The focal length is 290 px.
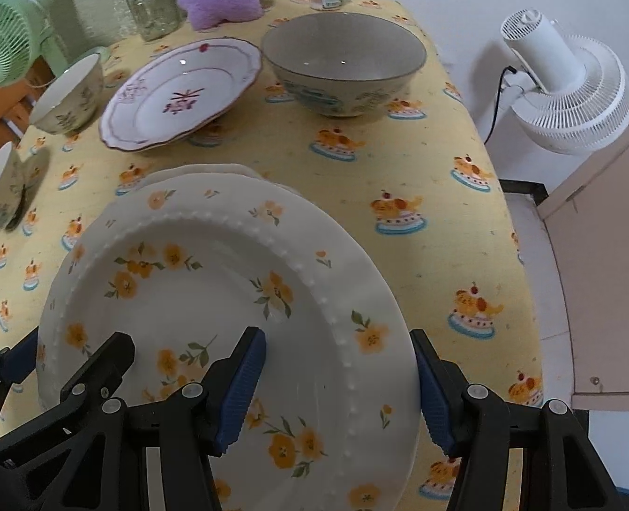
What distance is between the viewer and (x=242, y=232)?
11.9 cm

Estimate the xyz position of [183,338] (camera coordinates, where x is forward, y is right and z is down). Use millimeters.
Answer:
(132, -67, 41)

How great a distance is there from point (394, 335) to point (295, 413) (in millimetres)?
57

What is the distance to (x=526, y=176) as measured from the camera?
2.933ft

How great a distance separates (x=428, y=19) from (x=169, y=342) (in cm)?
64.3

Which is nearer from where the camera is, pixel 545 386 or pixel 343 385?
pixel 343 385

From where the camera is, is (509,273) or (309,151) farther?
(309,151)

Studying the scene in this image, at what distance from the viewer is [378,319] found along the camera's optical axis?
0.330 feet

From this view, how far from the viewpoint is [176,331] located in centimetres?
13.3

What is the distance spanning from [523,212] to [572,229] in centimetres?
23.9

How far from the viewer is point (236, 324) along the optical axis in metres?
0.131

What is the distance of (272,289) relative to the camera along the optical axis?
12.4 centimetres

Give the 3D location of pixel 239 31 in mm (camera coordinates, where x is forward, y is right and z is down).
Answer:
(306, -112, -313)

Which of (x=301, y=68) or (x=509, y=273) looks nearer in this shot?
(x=509, y=273)

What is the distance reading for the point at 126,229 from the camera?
126mm

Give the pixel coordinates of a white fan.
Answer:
[566, 90]

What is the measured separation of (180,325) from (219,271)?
0.119 ft

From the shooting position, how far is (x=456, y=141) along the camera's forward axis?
221 millimetres

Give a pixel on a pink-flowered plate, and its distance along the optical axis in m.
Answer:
(182, 94), 0.250 m
